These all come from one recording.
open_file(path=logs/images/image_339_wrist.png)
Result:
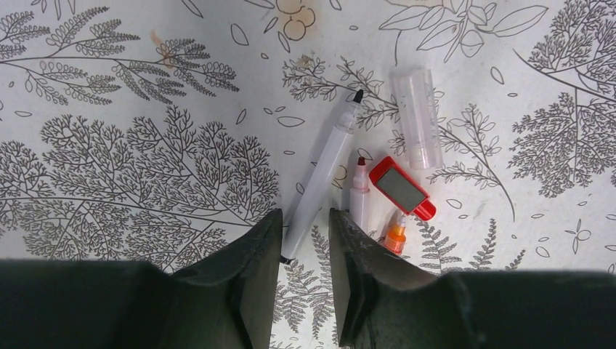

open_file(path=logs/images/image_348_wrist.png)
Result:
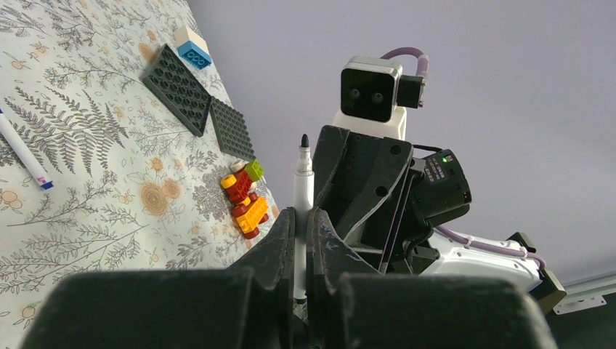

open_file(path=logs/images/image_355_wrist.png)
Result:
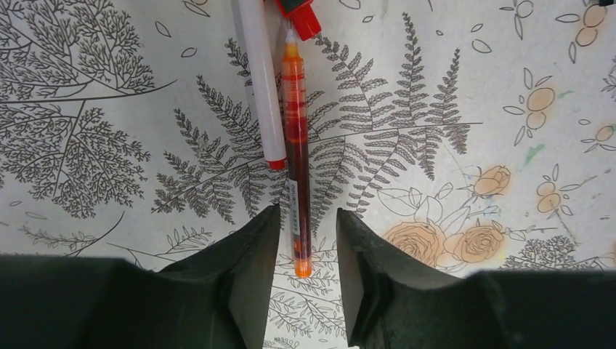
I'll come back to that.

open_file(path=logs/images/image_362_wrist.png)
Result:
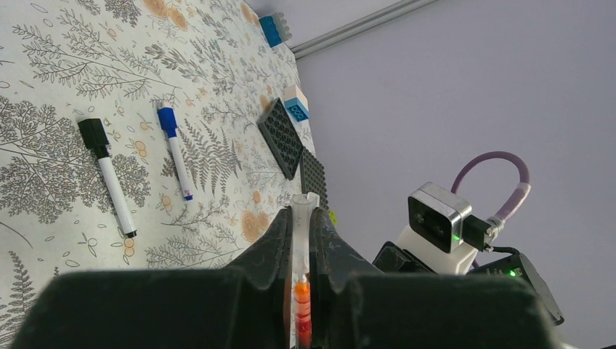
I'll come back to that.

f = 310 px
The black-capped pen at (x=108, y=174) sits 259 mm from the camera.
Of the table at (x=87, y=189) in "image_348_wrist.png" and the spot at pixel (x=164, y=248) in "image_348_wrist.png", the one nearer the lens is the table at (x=87, y=189) in "image_348_wrist.png".
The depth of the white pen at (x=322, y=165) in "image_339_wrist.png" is 141 mm.
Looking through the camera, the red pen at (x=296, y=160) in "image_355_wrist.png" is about 142 mm away.
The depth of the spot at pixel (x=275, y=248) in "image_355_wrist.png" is 149 mm.
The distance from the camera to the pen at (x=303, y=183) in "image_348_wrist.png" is 134 mm.
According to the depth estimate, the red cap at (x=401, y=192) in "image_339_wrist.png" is 134 mm from the camera.
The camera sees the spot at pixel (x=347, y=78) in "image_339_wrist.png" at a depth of 127 mm.
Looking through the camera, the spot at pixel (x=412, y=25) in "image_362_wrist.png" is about 812 mm away.
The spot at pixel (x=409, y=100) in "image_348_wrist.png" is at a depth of 233 mm.
